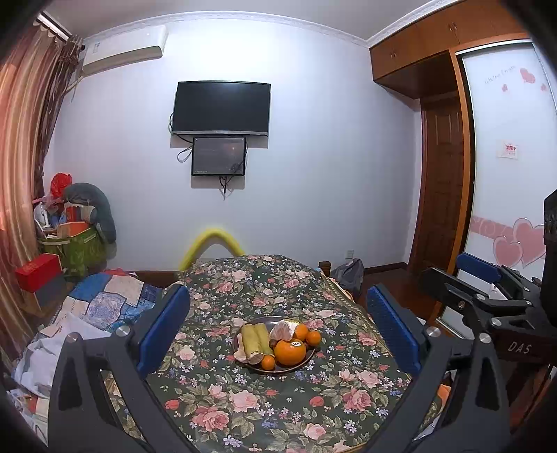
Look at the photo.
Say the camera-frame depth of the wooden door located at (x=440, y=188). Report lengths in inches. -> 67.3
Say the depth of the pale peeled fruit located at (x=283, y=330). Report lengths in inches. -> 16.7
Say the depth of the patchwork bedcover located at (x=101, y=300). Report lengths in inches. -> 27.3
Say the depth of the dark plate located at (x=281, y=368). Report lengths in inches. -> 14.9
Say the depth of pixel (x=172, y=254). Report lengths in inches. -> 62.3
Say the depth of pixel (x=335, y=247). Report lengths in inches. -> 77.7
